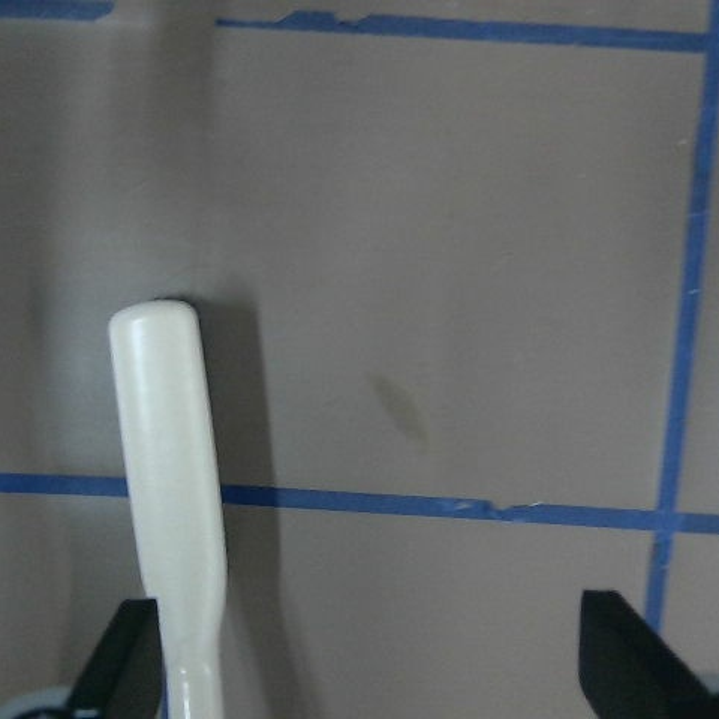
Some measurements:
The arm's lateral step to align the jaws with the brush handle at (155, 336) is 9 cm to the left.
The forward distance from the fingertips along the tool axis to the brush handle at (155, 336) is 17 cm.
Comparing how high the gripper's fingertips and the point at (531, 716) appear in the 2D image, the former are higher.
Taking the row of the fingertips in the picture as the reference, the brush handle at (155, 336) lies above it.
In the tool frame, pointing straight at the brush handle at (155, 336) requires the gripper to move up.
